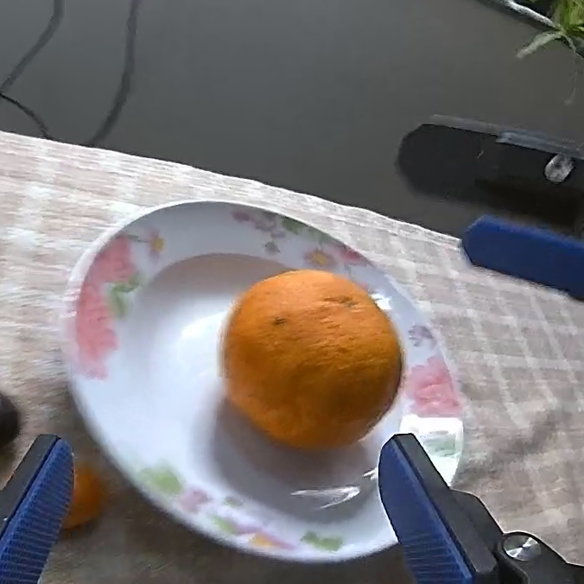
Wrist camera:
<question>With the floral plate near x=99, y=326 as the goal, is the required motion of the large orange near x=313, y=358 to the left or to the right in the image?</question>
<answer>left</answer>
<question>Based on the photo, is the large orange near x=313, y=358 too wide to grip with fingers that open to 20 cm?</question>
<answer>nope</answer>
